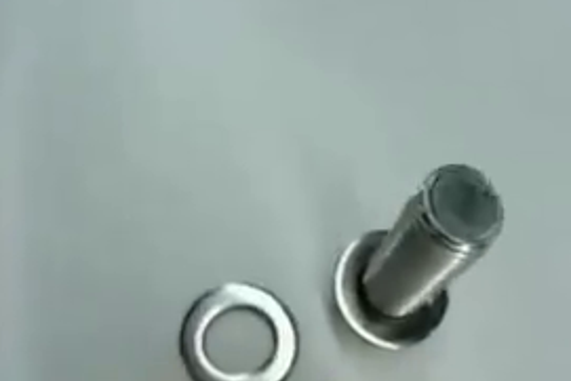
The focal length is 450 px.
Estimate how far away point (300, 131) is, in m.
0.168
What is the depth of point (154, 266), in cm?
14.6
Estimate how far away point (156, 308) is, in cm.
14.0
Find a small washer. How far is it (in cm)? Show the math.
Pixel: (234, 295)
Opposite edges: (182, 341), (296, 341)
Size in the image = 296 − 182 = 114 px
Actual size ≈ 3.5 cm
Depth = focal length × actual size ÷ size in the image = 450 × 3.5 ÷ 114 = 13.8 cm
